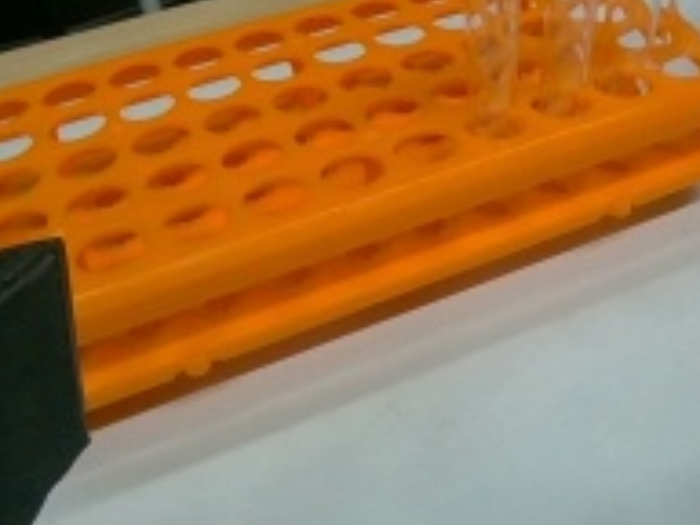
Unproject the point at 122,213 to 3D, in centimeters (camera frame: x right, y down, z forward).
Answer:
(-6.2, -1.4, 22.0)

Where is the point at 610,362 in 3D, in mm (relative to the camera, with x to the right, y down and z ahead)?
(74, 28, 221)

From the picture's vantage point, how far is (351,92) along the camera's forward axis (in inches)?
9.87

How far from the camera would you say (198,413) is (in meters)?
0.226

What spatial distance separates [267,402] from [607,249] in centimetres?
11.9

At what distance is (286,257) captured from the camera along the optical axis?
209 millimetres

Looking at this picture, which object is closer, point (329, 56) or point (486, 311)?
point (486, 311)

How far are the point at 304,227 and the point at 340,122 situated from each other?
0.155 ft

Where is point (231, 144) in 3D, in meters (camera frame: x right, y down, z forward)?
(-0.035, -0.035, 0.238)

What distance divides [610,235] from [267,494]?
138 mm

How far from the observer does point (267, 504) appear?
0.663ft

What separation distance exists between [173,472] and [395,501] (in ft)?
0.197

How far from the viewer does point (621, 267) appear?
247mm

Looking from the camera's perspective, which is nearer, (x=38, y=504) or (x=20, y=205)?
(x=38, y=504)

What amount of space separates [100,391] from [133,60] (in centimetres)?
12.8

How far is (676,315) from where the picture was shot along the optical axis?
0.230 m

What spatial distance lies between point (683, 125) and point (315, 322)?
0.126 metres

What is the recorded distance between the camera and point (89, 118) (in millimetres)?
268

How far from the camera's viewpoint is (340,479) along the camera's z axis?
0.204 m

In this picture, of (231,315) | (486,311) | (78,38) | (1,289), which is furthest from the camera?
(78,38)

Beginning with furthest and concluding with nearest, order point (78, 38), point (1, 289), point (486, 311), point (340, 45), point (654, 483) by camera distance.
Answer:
point (78, 38) > point (340, 45) > point (486, 311) > point (654, 483) > point (1, 289)

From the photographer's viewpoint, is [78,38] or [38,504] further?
[78,38]

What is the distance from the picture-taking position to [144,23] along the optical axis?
467 millimetres
